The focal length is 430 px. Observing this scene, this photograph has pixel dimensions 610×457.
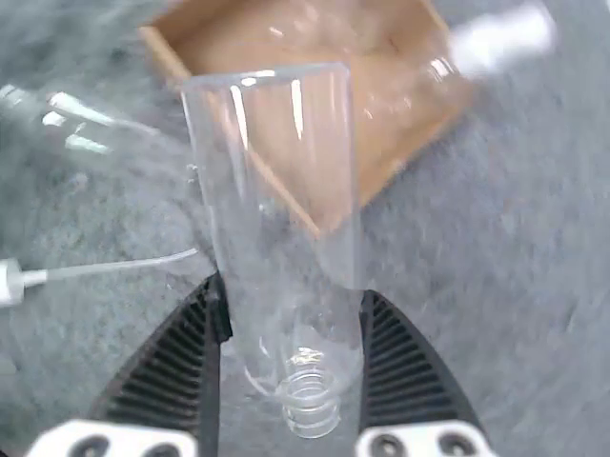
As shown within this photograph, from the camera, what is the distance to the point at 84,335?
0.27 meters

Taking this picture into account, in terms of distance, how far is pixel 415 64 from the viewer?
341 millimetres

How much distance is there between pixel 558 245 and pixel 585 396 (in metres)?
0.13

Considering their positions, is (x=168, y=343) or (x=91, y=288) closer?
(x=168, y=343)

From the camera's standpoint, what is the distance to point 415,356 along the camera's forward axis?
3.96 inches

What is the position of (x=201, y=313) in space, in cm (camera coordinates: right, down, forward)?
(-3.0, 2.2, 11.4)

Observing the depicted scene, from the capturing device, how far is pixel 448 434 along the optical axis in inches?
3.03

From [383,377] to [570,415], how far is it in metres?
0.34

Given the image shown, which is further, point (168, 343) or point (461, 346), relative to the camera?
point (461, 346)

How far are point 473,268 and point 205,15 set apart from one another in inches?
10.59

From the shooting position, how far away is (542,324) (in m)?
0.36

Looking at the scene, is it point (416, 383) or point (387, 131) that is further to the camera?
point (387, 131)

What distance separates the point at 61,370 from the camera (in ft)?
0.88

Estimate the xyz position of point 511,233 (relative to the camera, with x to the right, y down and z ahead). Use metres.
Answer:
(0.163, 0.004, 0.356)

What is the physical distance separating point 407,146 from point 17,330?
28.9cm

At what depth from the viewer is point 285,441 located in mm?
298

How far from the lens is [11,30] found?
0.28 meters
